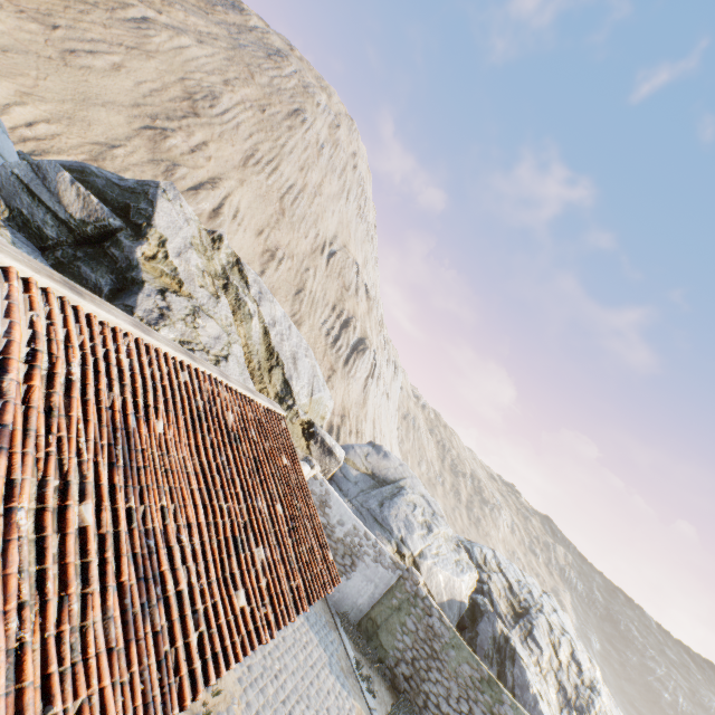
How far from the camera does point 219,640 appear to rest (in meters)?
3.89

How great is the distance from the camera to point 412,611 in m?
13.6

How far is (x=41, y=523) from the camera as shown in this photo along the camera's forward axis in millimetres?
2740

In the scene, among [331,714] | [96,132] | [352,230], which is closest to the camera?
[331,714]

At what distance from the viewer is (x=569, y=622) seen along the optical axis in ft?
82.2

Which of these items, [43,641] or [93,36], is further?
[93,36]

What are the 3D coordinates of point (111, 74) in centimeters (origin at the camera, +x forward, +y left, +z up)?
(3052, 2103, 2417)

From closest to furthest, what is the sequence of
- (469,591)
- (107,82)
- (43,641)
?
(43,641), (469,591), (107,82)

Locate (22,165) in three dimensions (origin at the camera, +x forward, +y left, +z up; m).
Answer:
(11.59, 10.84, 6.21)

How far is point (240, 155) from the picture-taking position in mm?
40375

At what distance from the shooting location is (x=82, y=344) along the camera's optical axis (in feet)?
13.1

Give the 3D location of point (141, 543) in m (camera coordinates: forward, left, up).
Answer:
(3.52, 2.13, -1.83)

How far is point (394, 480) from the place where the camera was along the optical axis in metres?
20.7

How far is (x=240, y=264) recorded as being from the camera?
1675 cm

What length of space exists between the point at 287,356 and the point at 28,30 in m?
32.8

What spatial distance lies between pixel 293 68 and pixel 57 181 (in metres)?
63.3

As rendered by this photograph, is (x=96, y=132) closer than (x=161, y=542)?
No

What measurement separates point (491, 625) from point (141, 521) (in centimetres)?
1782

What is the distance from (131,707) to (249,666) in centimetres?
740

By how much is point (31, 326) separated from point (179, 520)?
252cm

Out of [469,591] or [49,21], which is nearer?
[469,591]

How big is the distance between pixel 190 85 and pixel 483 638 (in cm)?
5236

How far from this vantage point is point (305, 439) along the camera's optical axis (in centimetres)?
1638
